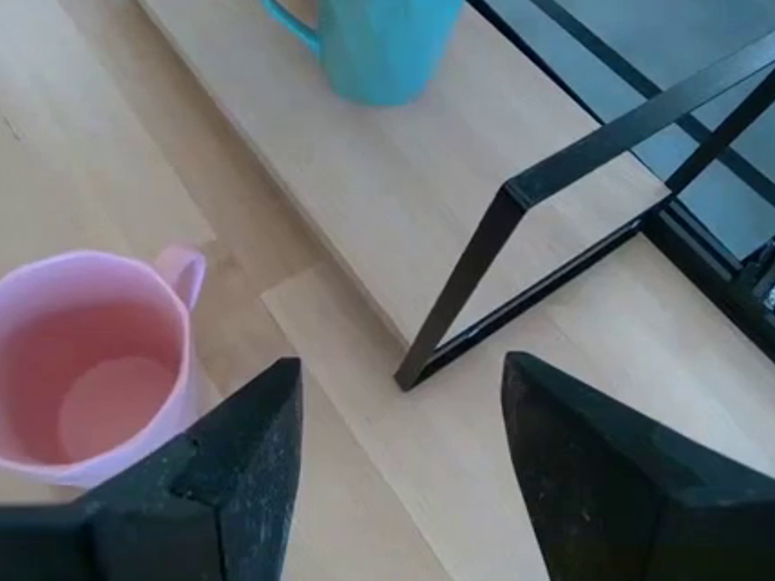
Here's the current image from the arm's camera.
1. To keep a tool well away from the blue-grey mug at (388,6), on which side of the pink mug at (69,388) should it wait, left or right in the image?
left
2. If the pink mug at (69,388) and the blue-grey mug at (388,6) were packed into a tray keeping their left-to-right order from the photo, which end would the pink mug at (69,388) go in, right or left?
left
